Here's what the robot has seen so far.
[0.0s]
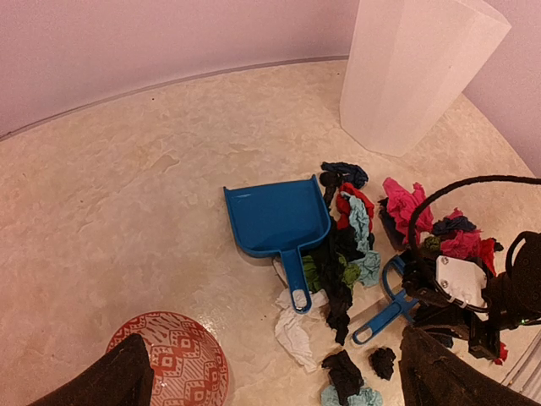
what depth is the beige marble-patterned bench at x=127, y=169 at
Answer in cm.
40.1 cm, roughly.
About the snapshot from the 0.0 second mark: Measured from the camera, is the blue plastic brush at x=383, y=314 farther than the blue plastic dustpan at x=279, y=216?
Nope.
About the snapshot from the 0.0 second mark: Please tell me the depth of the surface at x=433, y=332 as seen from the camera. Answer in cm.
Its depth is about 28.1 cm.
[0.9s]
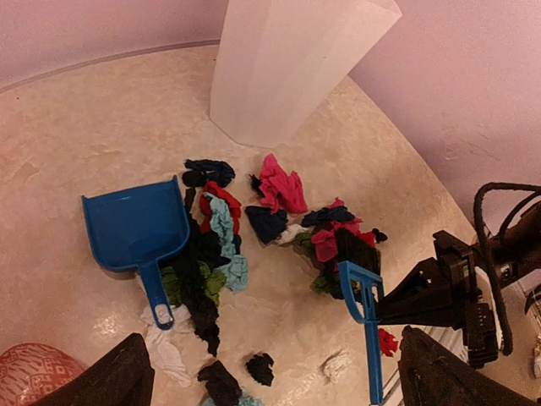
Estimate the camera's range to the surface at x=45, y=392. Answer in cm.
Roughly 19.5 cm from the viewpoint.
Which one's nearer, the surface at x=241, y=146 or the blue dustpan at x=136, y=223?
The blue dustpan at x=136, y=223.
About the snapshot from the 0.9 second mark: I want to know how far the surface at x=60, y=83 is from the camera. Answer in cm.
I'd say 39.0 cm.
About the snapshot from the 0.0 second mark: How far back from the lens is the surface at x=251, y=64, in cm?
59.7 cm, roughly.
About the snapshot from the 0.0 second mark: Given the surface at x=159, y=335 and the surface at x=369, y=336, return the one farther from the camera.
The surface at x=369, y=336 is the farther one.
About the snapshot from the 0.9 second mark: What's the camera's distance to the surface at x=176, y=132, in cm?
Close to 43.5 cm.
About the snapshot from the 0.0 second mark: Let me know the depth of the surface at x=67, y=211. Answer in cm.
35.2 cm from the camera.
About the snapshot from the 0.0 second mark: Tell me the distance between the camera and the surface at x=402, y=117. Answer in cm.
The camera is 39.8 cm from the surface at x=402, y=117.
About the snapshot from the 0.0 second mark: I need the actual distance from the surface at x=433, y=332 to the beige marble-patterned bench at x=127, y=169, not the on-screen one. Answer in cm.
Roughly 45.3 cm.
